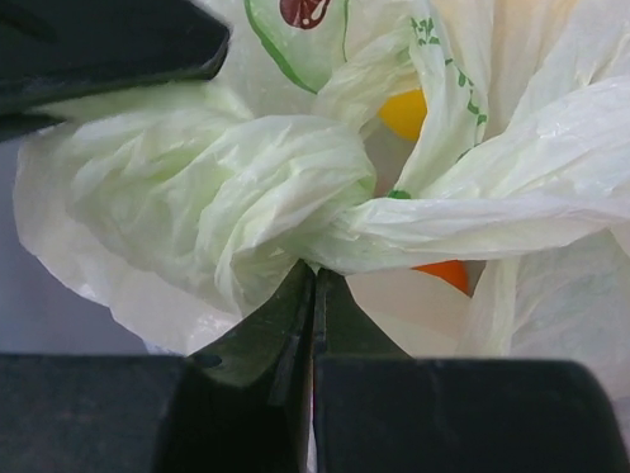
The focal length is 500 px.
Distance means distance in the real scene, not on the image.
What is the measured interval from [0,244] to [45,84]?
0.514 meters

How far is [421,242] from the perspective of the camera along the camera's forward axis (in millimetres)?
123

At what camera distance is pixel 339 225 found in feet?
0.415

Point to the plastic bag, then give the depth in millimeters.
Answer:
(237, 184), 128 millimeters

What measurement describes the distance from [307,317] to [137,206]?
0.066 meters

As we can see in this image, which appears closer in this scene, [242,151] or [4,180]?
[242,151]

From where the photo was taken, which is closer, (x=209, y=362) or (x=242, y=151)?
(x=209, y=362)

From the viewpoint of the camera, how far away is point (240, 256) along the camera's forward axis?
0.431 ft

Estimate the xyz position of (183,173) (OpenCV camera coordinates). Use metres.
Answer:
(-0.035, -0.017, 0.131)

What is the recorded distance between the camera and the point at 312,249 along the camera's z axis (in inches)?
5.13

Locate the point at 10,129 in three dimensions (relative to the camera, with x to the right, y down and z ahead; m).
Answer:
(-0.069, -0.024, 0.114)

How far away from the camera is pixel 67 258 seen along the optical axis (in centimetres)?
15.6

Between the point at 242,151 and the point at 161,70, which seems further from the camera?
the point at 242,151

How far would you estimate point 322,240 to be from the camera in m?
0.129

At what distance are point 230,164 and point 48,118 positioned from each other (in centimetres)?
4.4

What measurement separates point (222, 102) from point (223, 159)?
0.019 m

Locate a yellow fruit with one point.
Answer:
(405,114)

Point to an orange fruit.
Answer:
(443,274)

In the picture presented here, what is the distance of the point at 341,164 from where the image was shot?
12.3cm

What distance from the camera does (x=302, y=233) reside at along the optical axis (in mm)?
129
